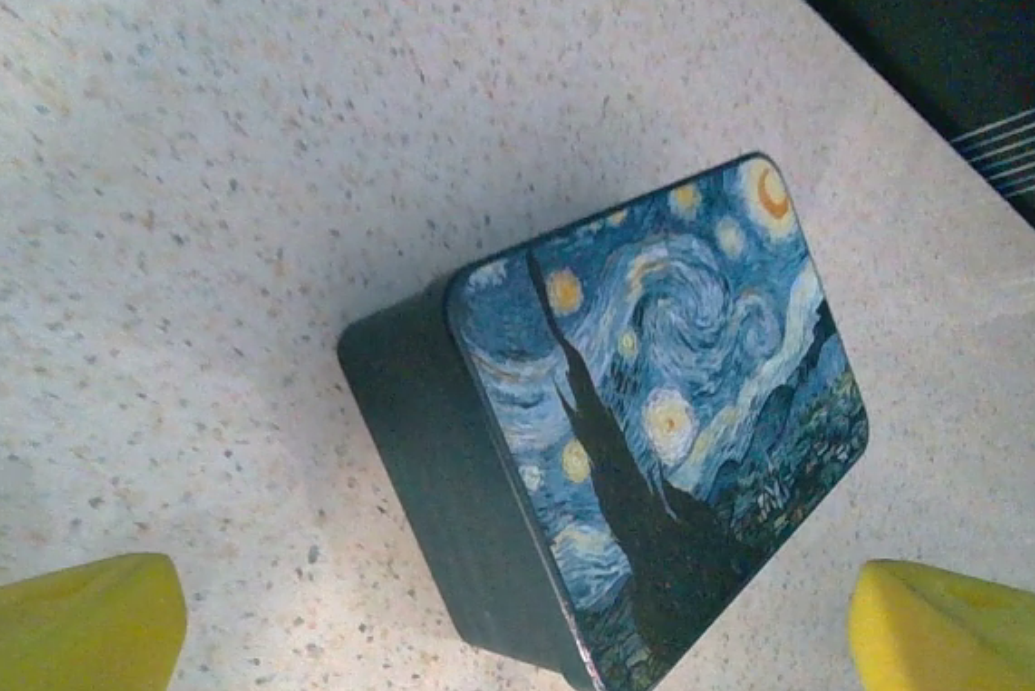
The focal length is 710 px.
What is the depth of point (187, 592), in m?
0.199
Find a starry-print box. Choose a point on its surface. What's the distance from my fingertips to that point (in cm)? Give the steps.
Where the fingertips would meet: pixel (513, 593), depth ≈ 9.3 cm
Starry-print box: pixel (615, 408), depth ≈ 20.5 cm
Ahead = object depth - fingertip depth = 20.5 - 9.3 = 11.2 cm
Right of the fingertips ≈ 3.1 cm
Down from the fingertips ≈ -1.3 cm
Distance = √(ahead² + right² + down²) = √(11.2² + 3.1² + (-1.3)²) = 11.7 cm
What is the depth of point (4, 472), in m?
0.179
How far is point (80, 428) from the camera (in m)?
0.191
